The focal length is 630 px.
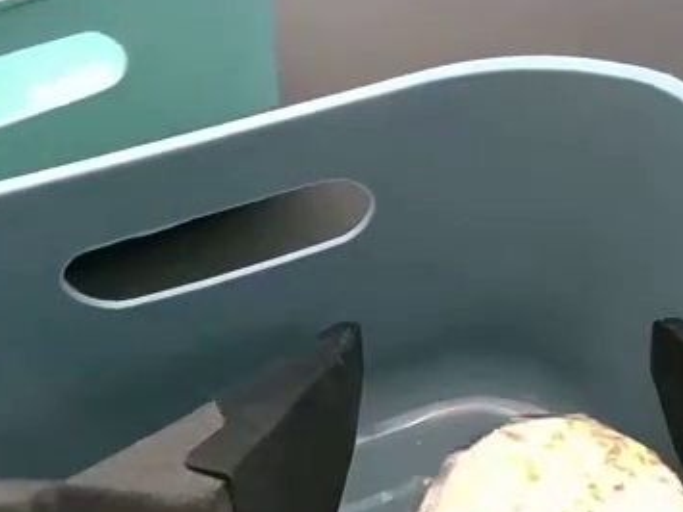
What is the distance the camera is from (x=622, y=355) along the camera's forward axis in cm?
12.4

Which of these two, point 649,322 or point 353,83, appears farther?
point 353,83

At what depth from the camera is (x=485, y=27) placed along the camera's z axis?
0.746 ft

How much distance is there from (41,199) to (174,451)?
0.05 metres

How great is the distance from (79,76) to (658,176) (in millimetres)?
210

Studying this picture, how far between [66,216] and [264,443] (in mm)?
55

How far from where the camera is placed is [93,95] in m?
0.15

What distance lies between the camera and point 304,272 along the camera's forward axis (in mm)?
122

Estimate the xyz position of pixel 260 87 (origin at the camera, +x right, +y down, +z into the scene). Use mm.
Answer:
(-23, -49, 187)

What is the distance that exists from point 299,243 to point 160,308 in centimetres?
6.2

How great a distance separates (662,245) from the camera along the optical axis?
103 millimetres

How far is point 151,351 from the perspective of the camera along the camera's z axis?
0.424 ft

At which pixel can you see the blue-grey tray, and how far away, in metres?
(458, 220), 0.118 metres

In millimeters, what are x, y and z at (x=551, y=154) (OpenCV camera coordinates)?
(37, -18, 106)

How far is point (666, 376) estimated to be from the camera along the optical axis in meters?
0.09

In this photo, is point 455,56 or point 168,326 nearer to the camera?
point 168,326

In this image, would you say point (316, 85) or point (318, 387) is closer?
point (318, 387)

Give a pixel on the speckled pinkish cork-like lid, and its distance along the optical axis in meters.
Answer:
[564,497], 0.068 meters

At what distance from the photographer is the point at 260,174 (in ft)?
0.34
